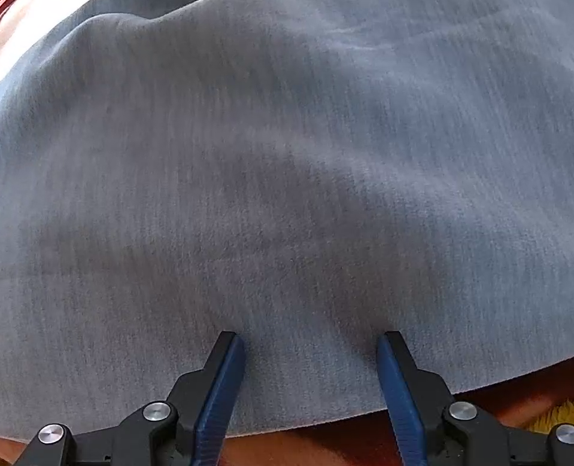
- How far would I have to move to get from the spot at x=543, y=392 to the spot at x=489, y=431 in a straight line in centimeters? Round it. Reply in plain English.
- About 8 centimeters, straight-line.
- I need to know which is nearer the camera, the spot at x=543, y=392 or the spot at x=489, y=431. Reply in plain English.
- Pretty sure it's the spot at x=489, y=431.
- What distance is the spot at x=471, y=14 from the camera at in centimeters? Round it. Reply in plain English.
- Its depth is about 11 centimeters.
- What's the spatial distance between the spot at x=366, y=455 and the spot at x=490, y=249 in centimeters? Round it. Reply in plain English.
- 9 centimeters
- How far away does the spot at x=351, y=290 sit from the point where this was shot in centimeters? Round it. Reply in plain English.
- Roughly 11 centimeters from the viewpoint.
- Give me the range from the camera to the spot at x=112, y=304. [centimeters] Round it. Reply in plain English.
- Maybe 11 centimeters.
